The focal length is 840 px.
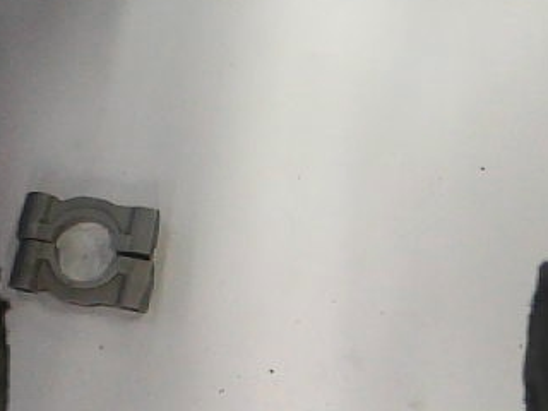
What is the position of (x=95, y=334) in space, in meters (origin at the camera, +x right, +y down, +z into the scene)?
(-0.068, 0.048, 0.322)

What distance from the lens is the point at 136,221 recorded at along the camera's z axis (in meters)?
0.324

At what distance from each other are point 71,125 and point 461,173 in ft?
0.537

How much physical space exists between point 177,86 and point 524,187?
0.497 feet

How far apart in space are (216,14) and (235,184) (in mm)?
79

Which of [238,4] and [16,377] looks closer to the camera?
[16,377]

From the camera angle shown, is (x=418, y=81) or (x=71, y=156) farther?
(x=418, y=81)

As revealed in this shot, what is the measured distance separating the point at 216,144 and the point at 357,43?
7.8 cm

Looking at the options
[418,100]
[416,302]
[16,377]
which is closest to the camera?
[16,377]

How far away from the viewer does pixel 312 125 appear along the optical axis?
0.354m

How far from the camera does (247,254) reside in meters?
0.336

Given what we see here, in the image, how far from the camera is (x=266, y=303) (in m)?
0.331

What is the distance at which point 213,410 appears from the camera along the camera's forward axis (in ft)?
1.045

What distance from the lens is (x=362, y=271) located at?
0.338m

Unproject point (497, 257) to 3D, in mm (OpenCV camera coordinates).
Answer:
(90, 21, 343)

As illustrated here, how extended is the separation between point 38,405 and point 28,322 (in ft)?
0.098

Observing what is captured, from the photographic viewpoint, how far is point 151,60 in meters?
0.356

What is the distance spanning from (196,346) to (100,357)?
0.117ft

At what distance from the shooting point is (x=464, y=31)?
0.371m

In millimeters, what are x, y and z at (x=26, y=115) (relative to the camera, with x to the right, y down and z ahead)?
(-102, -37, 344)

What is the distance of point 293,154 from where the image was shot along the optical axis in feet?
1.146

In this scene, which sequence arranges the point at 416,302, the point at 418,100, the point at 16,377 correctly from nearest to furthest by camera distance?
the point at 16,377 → the point at 416,302 → the point at 418,100
